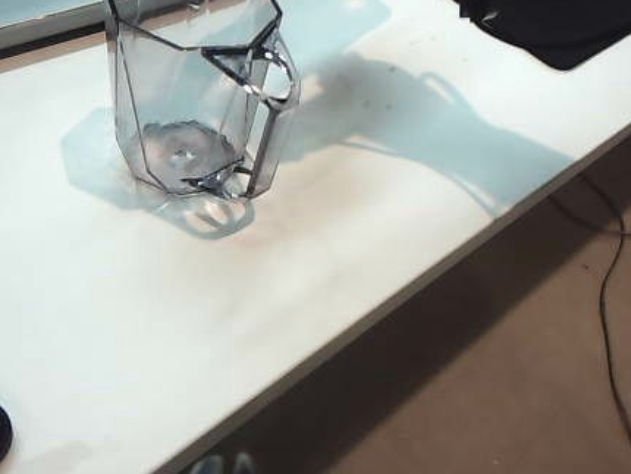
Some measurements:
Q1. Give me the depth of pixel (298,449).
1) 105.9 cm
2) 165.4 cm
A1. 1) 105.9 cm

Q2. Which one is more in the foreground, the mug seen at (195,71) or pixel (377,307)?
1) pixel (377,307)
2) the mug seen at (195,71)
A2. 2) the mug seen at (195,71)

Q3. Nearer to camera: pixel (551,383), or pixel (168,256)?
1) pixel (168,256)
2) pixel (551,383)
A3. 1) pixel (168,256)

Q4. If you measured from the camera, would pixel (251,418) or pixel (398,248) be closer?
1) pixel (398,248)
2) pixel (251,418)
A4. 2) pixel (251,418)

